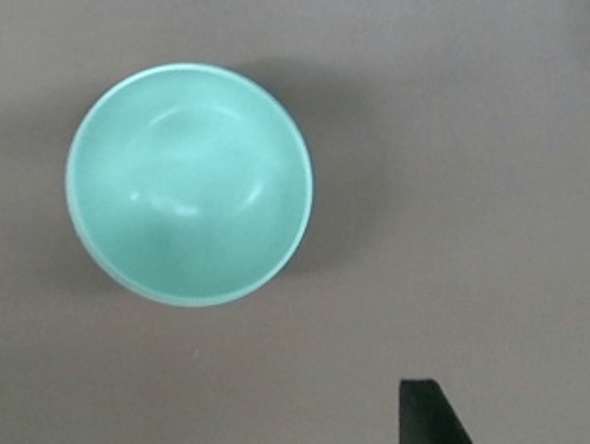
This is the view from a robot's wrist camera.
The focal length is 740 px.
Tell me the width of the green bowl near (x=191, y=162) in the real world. 13.4 centimetres or so.
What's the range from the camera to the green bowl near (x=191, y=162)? The depth is 44.3 centimetres.
